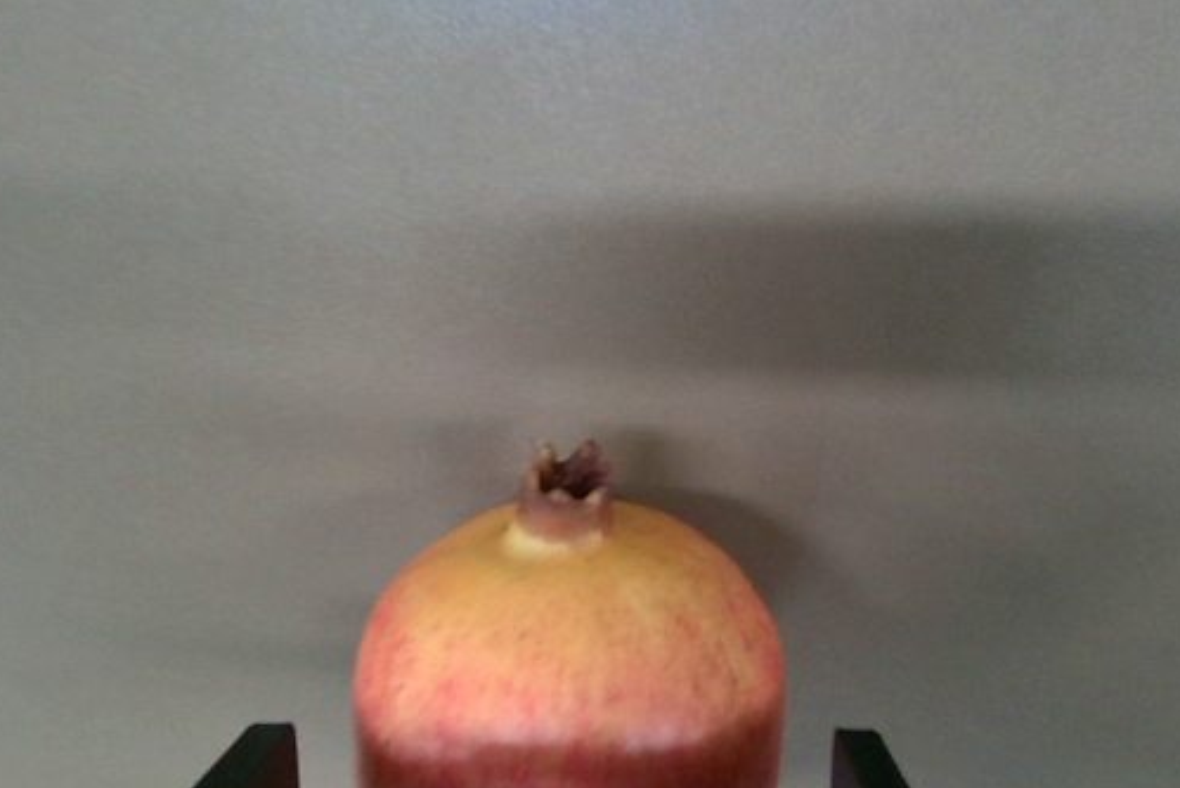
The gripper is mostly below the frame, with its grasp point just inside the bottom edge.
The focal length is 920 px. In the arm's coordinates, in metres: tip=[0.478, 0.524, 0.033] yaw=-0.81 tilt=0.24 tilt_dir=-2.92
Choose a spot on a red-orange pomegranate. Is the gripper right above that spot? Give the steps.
Red-orange pomegranate: pixel (571, 746)
Going straight down, the gripper lands at: (572, 751)
Error right in the image: about 0.006 m
Error up in the image: about 0.025 m
Image right, in the arm's axes = (cos(yaw), sin(yaw)) = (cos(-0.81), sin(-0.81)) = (0.689, -0.724)
Image up, in the arm's axes = (-sin(yaw), cos(yaw)) = (0.724, 0.689)
Move = error right * image right + error up * image up = 0.006 * (0.689, -0.724) + 0.025 * (0.724, 0.689) = (0.022, 0.013) m
Goal = tip + move = (0.478, 0.524) + (0.022, 0.013) = (0.500, 0.537) m
Distance to move = sqrt(0.022^2 + 0.013^2) = 0.026 m
Lined up (within 0.02 m)? 0.026 >= 0.02, so no
